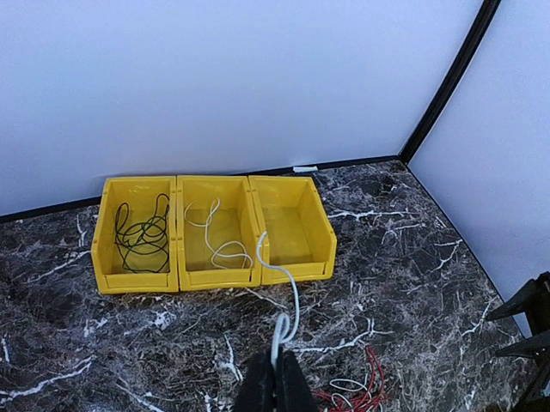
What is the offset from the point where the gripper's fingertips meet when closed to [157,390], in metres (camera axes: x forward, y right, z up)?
(0.231, -0.150, -0.192)

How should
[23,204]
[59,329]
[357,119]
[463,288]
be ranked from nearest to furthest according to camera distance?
[59,329]
[23,204]
[463,288]
[357,119]

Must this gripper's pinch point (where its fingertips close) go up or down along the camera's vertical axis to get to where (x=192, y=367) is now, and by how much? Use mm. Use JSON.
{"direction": "down", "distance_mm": 167}

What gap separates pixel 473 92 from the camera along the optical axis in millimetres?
601

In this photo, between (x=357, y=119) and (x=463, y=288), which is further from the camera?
(x=357, y=119)

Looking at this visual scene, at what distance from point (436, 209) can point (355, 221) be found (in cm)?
27.6

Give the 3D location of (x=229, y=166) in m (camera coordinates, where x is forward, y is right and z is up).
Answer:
(0.617, -0.080, 0.085)

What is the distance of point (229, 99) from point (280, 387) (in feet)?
1.591

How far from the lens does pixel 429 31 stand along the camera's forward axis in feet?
1.661

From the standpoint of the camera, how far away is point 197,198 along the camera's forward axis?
50.7cm

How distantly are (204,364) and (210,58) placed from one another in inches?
17.75

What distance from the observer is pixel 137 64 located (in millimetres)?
369

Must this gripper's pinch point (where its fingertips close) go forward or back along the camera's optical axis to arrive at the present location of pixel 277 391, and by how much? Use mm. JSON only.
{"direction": "back", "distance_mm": 20}

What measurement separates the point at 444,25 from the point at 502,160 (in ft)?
1.164

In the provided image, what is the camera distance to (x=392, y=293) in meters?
0.500

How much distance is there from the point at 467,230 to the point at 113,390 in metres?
0.875

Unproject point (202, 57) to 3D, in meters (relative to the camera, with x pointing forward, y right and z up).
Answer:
(0.407, -0.100, 0.230)

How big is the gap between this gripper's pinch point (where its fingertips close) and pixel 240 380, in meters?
0.326

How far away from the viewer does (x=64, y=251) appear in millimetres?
416

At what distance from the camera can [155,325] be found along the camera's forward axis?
0.382m

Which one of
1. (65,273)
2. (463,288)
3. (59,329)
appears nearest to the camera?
(59,329)

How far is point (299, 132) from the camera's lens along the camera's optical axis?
0.618 metres

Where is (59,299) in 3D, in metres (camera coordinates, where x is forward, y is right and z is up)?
(0.362, -0.321, -0.143)

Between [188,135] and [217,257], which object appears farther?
[188,135]

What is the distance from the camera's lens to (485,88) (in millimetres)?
563

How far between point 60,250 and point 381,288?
574 mm

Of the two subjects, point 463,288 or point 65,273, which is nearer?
point 65,273
